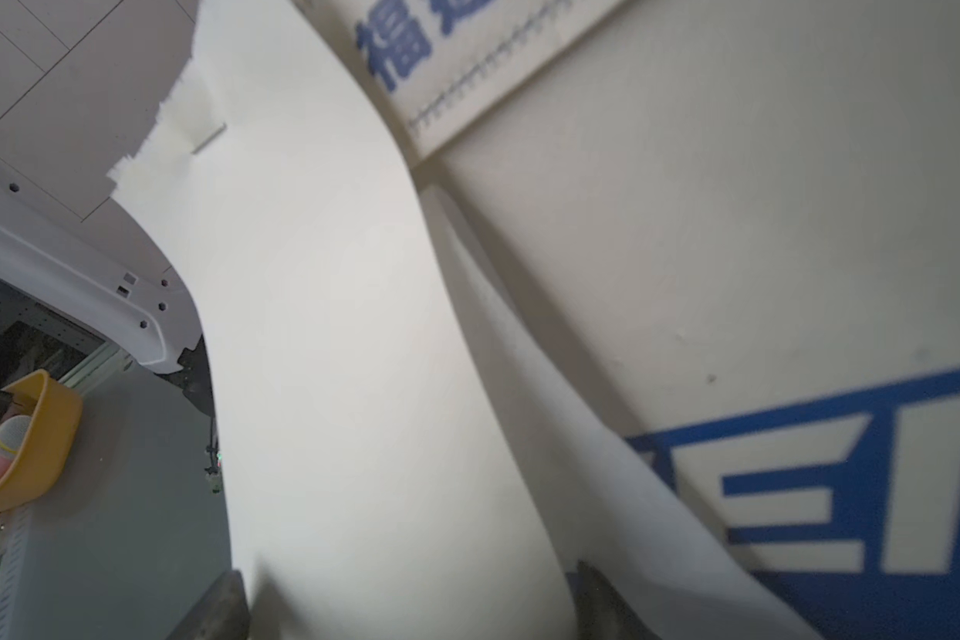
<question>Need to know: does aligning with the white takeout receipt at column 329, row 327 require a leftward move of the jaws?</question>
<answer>Yes.</answer>
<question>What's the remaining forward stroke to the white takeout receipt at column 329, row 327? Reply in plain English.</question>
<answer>The white takeout receipt at column 329, row 327 lies ahead of the gripper tips, along the gripper axis, by 1.0 centimeters.</answer>
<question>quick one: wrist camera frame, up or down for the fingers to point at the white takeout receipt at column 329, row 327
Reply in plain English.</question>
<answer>Aiming the end effector at the white takeout receipt at column 329, row 327 requires, in the camera image, a move up.</answer>
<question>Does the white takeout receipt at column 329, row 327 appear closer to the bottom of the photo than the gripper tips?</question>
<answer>No.</answer>
